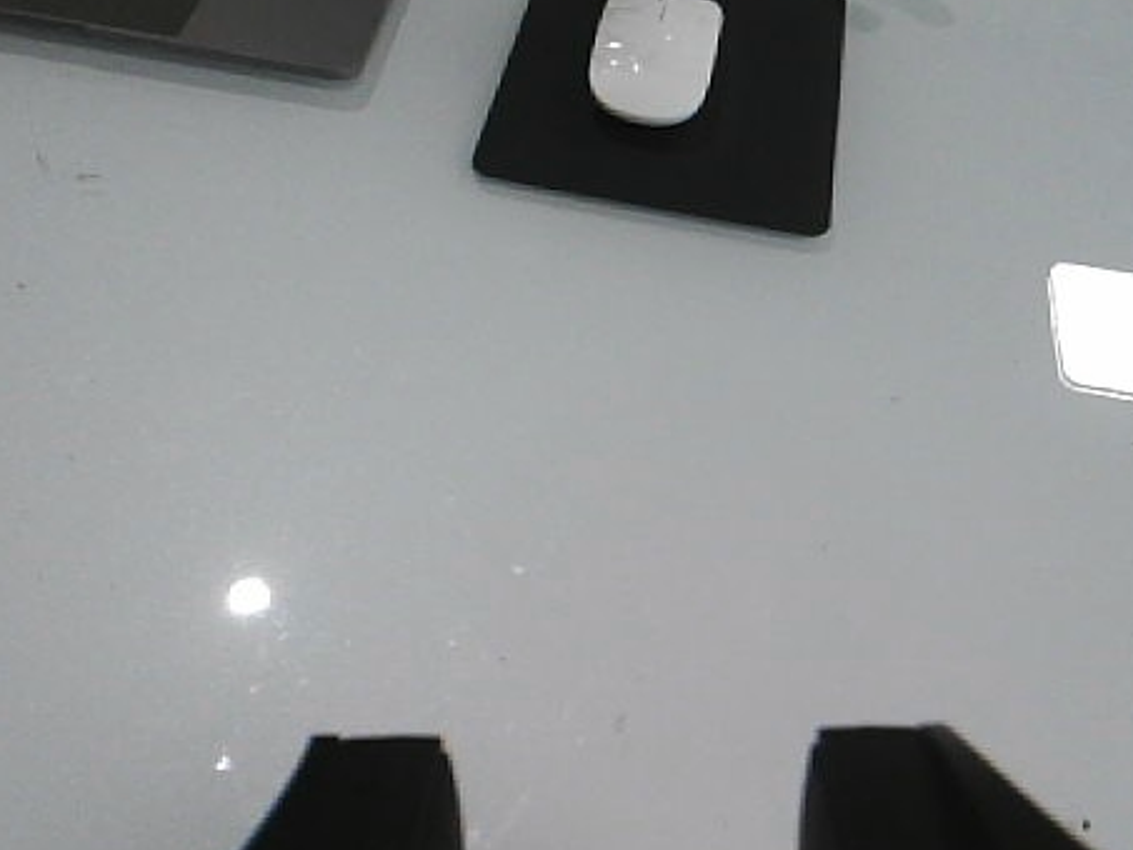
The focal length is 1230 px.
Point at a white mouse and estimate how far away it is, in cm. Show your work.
Location: (651, 58)
Edges: (593, 43), (711, 68)
Apparent span = √((711 − 593)² + (68 − 43)²) = 121 px
Physical span ≈ 5.7 cm
Depth = focal length × physical span ÷ apparent span = 1230 × 5.7 ÷ 121 = 57.9 cm
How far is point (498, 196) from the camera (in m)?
0.547
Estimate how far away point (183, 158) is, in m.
0.539
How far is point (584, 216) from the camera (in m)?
0.545
